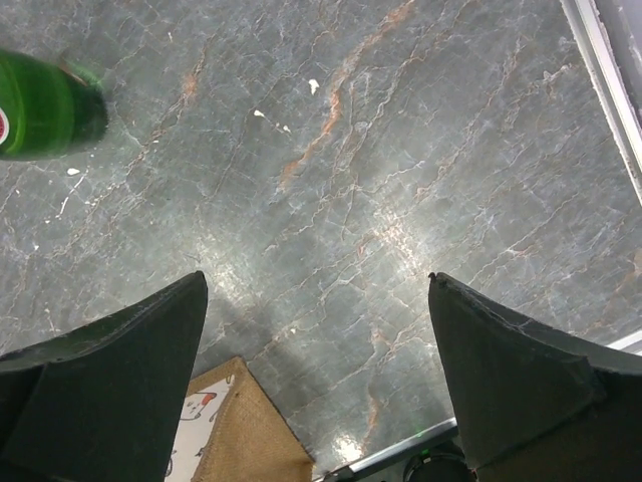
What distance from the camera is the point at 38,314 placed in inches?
13.80

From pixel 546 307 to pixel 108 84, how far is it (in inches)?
15.96

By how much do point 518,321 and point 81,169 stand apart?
0.340 metres

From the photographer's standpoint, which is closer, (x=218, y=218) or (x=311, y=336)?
(x=218, y=218)

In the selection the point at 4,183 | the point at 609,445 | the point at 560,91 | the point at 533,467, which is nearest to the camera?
the point at 609,445

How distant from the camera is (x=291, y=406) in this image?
369mm

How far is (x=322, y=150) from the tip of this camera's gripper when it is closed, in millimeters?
184

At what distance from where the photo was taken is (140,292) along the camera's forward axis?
343 millimetres

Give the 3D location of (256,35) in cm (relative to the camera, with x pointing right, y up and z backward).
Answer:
(-4.8, 15.4, -29.1)

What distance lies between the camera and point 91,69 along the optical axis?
0.299 m

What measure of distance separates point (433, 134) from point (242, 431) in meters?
0.285

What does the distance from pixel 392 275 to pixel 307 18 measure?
212 mm

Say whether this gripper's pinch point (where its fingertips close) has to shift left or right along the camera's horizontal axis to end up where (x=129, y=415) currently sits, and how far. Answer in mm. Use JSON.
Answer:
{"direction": "left", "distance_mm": 42}

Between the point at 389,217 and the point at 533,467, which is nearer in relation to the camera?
the point at 533,467

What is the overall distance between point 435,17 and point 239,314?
285 millimetres

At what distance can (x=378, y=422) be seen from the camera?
371 mm

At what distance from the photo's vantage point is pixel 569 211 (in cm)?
31.8

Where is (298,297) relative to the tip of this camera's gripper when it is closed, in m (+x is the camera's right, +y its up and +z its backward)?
(-0.018, -0.031, -0.192)

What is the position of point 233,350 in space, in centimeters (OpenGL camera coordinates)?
(-8.0, -9.9, -35.5)

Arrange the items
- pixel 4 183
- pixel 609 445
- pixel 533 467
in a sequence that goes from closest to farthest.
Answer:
pixel 609 445, pixel 533 467, pixel 4 183

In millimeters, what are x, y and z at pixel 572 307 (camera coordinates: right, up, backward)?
(220, -57, -339)

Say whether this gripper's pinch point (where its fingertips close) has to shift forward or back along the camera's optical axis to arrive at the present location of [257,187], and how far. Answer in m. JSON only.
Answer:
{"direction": "forward", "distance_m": 0.169}

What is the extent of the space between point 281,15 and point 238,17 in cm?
3.2

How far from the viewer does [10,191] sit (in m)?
0.323

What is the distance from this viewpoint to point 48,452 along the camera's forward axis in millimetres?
66

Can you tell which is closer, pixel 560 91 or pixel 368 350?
pixel 560 91

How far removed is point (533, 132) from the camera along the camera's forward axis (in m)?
0.304
